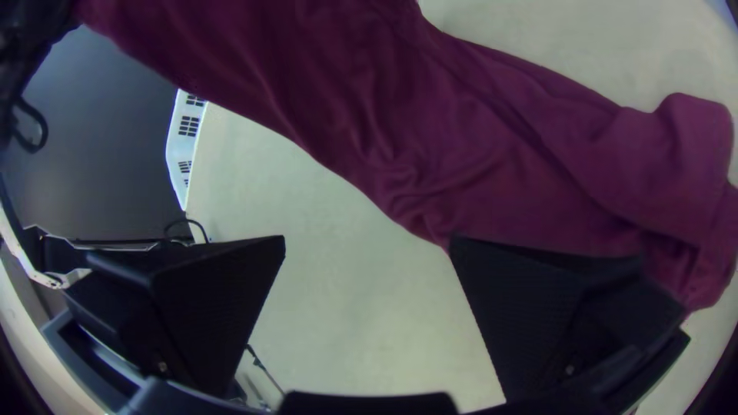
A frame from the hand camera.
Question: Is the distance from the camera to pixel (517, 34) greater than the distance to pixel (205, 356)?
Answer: Yes.

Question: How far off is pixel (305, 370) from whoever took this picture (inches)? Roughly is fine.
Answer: Around 12 inches.

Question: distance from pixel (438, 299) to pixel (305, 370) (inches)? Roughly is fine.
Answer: Around 10 inches.

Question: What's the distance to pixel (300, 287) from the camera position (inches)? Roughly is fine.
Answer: Around 12 inches.

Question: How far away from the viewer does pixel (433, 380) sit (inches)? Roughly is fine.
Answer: Around 7 inches.

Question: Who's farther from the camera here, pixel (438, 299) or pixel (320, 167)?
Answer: Pixel (320, 167).

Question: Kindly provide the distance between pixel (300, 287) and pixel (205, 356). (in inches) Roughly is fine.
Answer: Around 10 inches.

